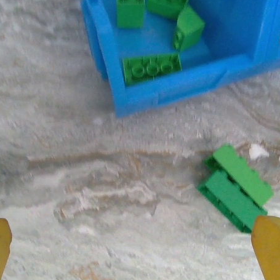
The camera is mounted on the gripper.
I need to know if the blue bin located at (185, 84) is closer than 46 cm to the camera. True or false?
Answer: true
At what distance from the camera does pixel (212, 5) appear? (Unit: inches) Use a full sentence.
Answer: Pixel (212, 5) lies at roughly 10.9 in from the camera.
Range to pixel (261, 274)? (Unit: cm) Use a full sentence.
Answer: The depth of pixel (261, 274) is 23.6 cm.
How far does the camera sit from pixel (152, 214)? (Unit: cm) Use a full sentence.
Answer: Pixel (152, 214) sits 24.6 cm from the camera.
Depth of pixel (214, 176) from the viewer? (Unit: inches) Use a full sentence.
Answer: Measured from the camera, pixel (214, 176) is 9.0 in away.
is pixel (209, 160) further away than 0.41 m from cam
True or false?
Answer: false
